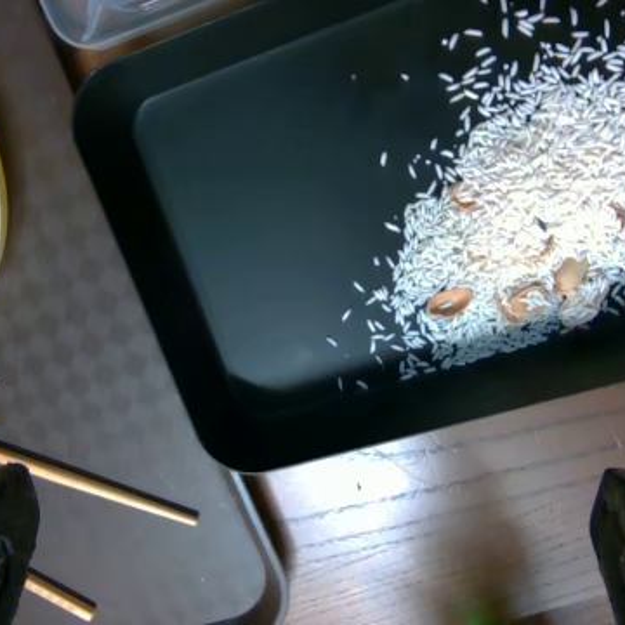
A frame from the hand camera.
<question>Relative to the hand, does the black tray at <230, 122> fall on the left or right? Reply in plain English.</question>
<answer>Looks like left.</answer>
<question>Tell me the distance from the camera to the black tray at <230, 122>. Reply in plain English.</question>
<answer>The camera is 25.7 cm from the black tray at <230, 122>.</answer>
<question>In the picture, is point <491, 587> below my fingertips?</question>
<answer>Yes.</answer>
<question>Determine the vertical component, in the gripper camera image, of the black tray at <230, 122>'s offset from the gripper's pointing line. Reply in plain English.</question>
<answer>4.3 cm up in the tool frame.</answer>
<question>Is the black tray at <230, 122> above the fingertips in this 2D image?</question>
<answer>Yes.</answer>
